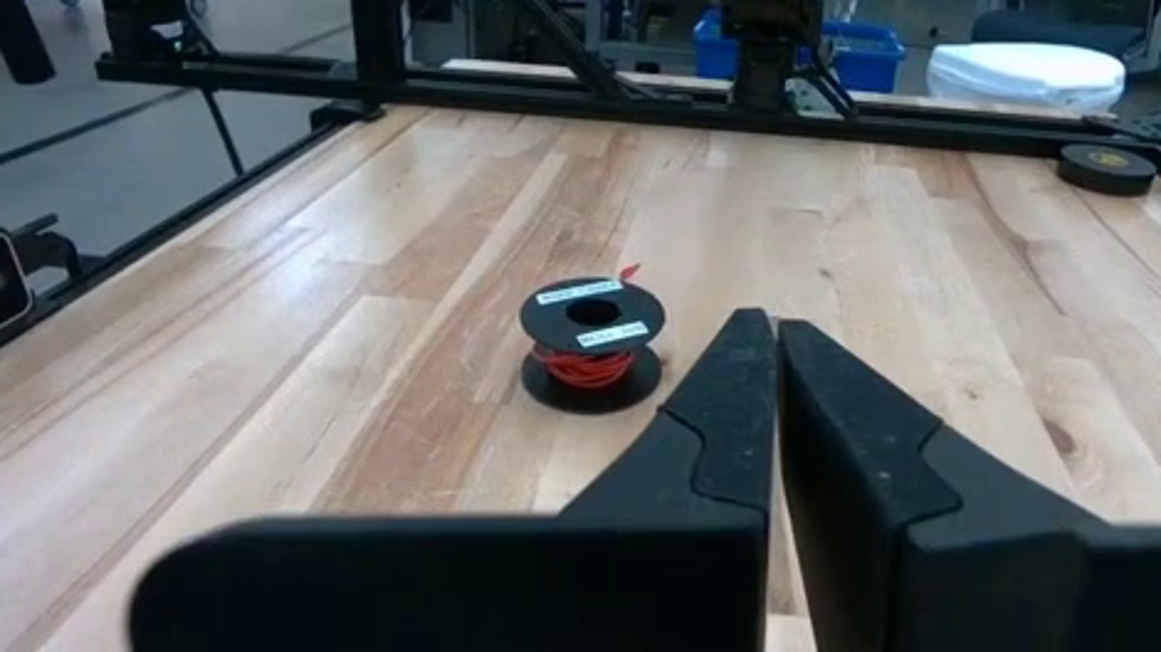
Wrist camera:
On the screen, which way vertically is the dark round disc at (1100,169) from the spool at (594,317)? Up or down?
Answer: Up
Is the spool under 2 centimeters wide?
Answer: No
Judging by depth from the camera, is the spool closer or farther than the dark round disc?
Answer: Closer
